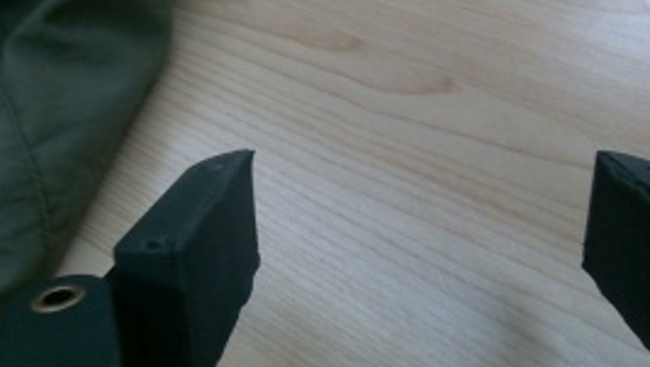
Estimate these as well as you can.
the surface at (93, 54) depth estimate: 0.167 meters
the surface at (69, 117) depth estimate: 0.153 meters
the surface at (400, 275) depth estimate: 0.140 meters
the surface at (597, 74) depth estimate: 0.160 meters
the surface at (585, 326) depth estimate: 0.128 meters
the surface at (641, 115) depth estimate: 0.152 meters
